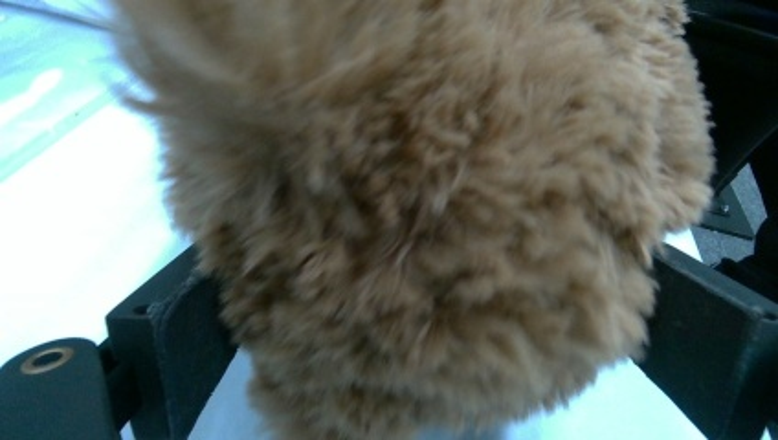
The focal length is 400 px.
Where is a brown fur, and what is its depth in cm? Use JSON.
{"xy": [432, 220], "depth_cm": 6.1}
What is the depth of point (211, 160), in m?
0.07
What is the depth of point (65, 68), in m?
0.22
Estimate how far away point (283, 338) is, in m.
0.07
